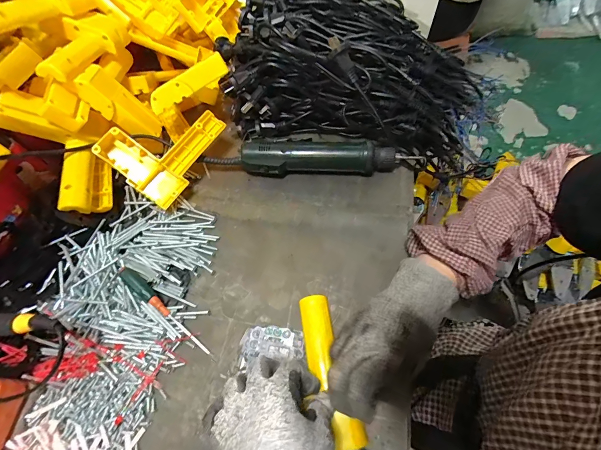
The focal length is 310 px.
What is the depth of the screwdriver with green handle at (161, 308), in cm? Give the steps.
Edges: (129, 268), (206, 354)
True size parallel to the image plane ≈ 13.0 cm
Apparent size = √((206 − 129)² + (354 − 268)²) = 115 px
Depth = focal length × true size / apparent size = 310 × 13.0 / 115 = 35.0 cm
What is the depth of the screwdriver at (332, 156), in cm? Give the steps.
Edges: (239, 156), (404, 158)
True size parallel to the image plane ≈ 23.4 cm
Apparent size = √((404 − 239)² + (158 − 156)²) = 165 px
Depth = focal length × true size / apparent size = 310 × 23.4 / 165 = 44.0 cm
